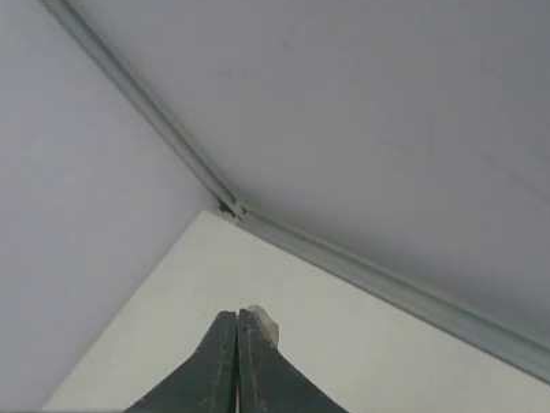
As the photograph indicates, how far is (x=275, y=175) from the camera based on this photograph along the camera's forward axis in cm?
69.6

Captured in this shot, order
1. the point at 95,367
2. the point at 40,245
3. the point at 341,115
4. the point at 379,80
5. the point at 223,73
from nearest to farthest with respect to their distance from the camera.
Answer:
the point at 379,80, the point at 341,115, the point at 223,73, the point at 40,245, the point at 95,367

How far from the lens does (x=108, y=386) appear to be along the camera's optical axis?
0.78 metres

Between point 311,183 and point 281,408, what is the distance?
0.57 m

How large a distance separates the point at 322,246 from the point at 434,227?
259 mm

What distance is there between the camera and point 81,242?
753 mm

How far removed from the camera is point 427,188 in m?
0.49

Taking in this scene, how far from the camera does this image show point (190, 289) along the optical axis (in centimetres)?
83.5

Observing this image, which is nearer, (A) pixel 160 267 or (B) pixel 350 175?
(B) pixel 350 175

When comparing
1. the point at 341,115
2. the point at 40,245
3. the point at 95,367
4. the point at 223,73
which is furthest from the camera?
the point at 95,367

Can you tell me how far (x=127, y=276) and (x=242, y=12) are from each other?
1.680 feet

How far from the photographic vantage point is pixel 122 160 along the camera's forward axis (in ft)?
2.49

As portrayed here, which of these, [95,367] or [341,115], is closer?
[341,115]

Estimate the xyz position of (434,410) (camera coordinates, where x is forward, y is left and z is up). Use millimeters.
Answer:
(548, -169, -215)

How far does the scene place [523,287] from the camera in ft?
1.71

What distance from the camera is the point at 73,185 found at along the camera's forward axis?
720 mm

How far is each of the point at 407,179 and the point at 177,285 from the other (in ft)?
1.57

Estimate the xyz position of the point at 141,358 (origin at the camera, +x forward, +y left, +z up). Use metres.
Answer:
(0.783, 0.203, -0.231)

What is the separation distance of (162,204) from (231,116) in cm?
25.2

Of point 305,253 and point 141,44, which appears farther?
point 305,253

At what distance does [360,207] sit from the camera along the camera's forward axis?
0.61m

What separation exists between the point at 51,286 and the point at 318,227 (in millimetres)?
395

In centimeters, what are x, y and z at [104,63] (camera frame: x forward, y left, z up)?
(68.0, 21.7, 18.3)
